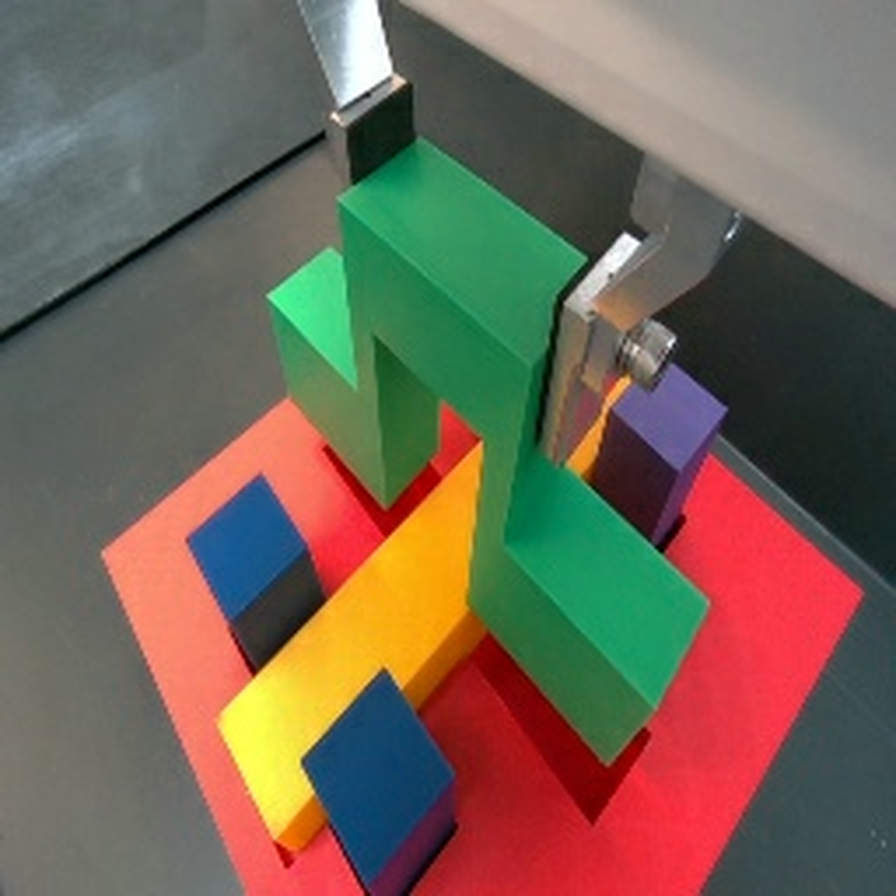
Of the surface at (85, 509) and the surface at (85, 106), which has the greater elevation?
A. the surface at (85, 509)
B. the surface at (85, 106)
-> B. the surface at (85, 106)
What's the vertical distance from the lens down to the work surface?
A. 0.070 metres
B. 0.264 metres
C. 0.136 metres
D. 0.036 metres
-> B. 0.264 metres
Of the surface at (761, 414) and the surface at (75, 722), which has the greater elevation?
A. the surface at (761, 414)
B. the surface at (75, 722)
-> A. the surface at (761, 414)
